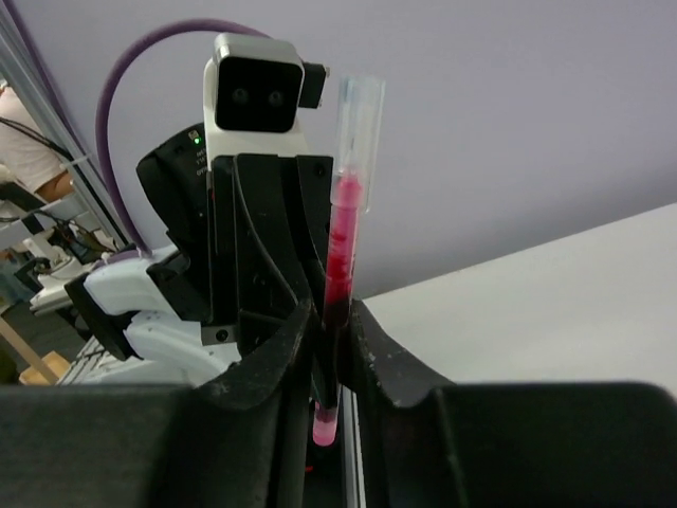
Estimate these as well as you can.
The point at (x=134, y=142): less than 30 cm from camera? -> No.
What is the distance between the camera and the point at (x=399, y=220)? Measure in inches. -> About 26.7 in.
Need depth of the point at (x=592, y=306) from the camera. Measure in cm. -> About 49.3 cm.
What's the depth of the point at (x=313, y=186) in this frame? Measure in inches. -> About 8.0 in.
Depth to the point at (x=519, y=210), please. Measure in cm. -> About 67.1 cm.
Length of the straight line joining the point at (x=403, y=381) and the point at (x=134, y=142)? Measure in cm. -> About 64.6 cm.
